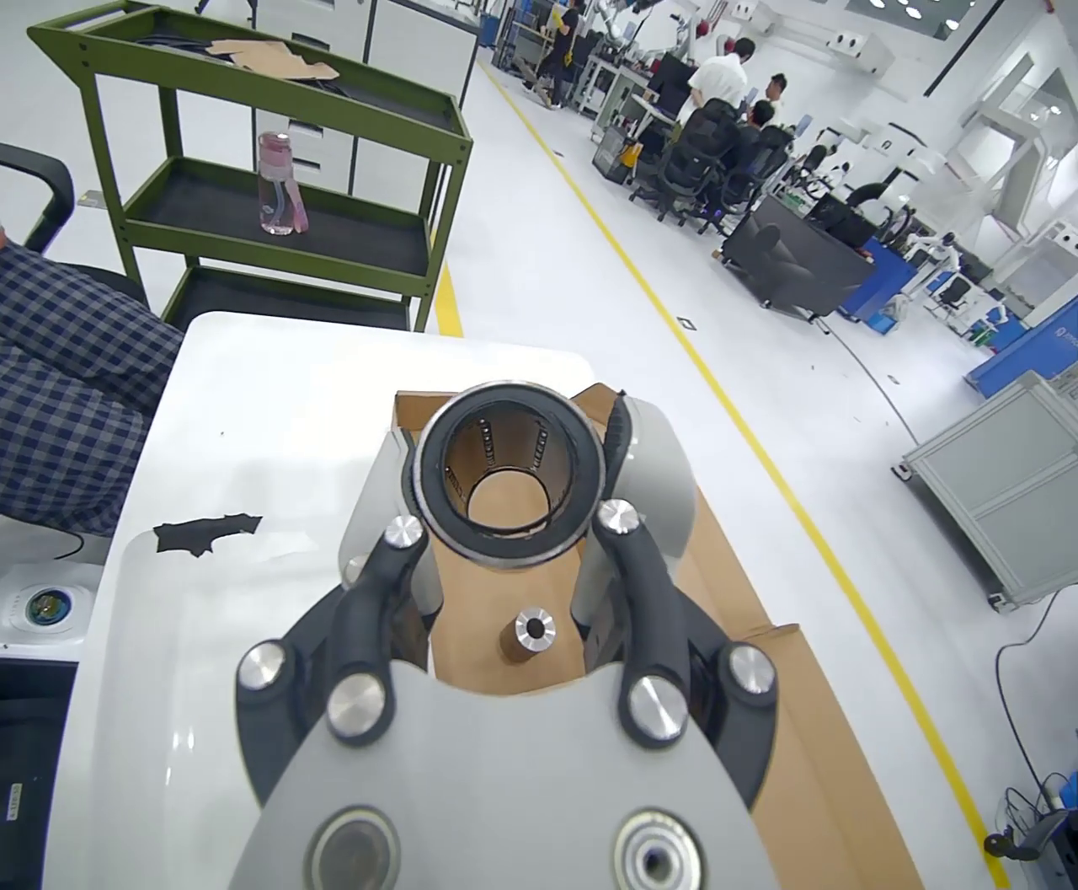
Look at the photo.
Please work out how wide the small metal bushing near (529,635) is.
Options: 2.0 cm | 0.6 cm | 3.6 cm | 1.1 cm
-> 3.6 cm
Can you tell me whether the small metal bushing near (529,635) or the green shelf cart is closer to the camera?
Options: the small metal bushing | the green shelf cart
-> the small metal bushing
